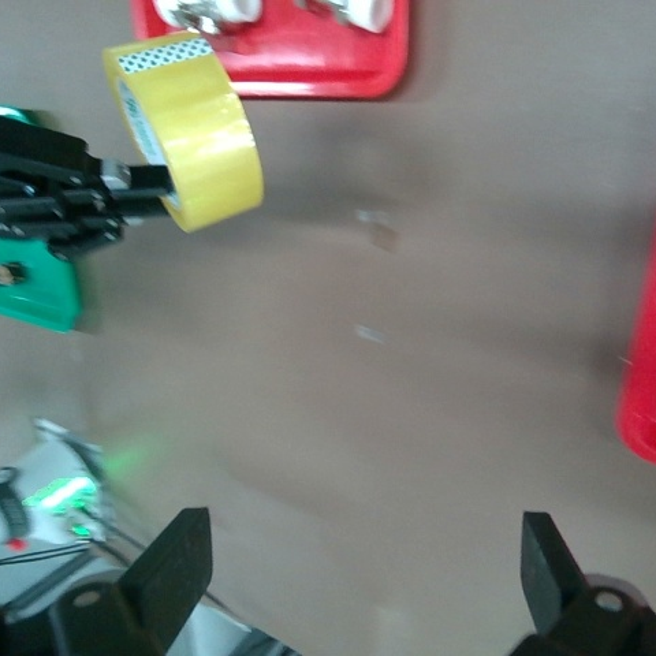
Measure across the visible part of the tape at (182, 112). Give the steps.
True size ≈ 13.5 cm
Edges: (153, 40), (225, 217)
Apparent size = √((225 − 153)² + (217 − 40)²) = 191 px
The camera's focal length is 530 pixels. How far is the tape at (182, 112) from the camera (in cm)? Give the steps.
Depth = focal length × true size ÷ apparent size = 530 × 13.5 ÷ 191 = 37.5 cm
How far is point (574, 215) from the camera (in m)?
0.453
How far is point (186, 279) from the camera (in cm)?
70.7
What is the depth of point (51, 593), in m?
1.048
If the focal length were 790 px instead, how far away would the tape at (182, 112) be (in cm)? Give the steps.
Depth = focal length × true size ÷ apparent size = 790 × 13.5 ÷ 191 = 55.8 cm
